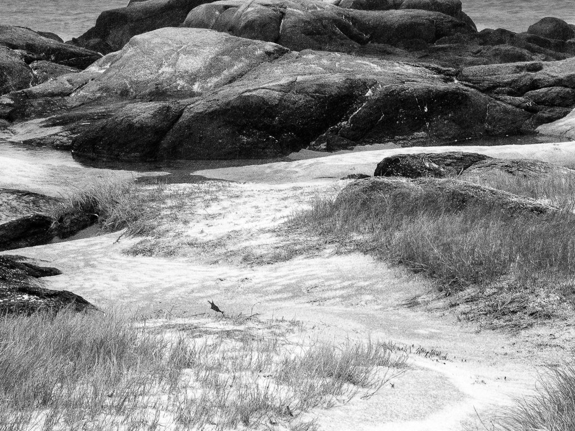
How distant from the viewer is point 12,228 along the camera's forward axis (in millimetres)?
13193

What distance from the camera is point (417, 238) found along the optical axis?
10509mm

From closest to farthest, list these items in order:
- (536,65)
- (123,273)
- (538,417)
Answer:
1. (538,417)
2. (123,273)
3. (536,65)

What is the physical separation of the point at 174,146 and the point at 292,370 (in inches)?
584

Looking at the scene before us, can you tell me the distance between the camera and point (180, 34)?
2642 centimetres

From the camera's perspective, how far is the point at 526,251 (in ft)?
31.6

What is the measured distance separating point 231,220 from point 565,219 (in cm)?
464

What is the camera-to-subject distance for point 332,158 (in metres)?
19.6

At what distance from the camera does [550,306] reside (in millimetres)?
8779

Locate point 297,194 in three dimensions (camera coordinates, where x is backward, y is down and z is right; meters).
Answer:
(-13.99, -0.29, 0.15)

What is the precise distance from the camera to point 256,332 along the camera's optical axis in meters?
7.85

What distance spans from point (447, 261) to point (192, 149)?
11.7 meters

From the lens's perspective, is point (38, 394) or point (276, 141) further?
point (276, 141)

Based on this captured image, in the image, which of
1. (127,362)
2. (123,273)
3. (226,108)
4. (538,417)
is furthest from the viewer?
(226,108)

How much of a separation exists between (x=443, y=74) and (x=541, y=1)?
4586 cm

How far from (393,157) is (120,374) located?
30.9 feet

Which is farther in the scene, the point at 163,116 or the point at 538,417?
the point at 163,116

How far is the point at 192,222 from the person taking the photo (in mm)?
13389

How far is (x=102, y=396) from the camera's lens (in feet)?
18.5

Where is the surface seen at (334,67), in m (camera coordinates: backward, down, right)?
(-23.19, -3.37, 1.08)

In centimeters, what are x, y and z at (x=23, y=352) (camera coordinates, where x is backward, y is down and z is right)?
(-621, 83, -159)

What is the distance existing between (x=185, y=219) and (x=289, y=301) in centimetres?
388
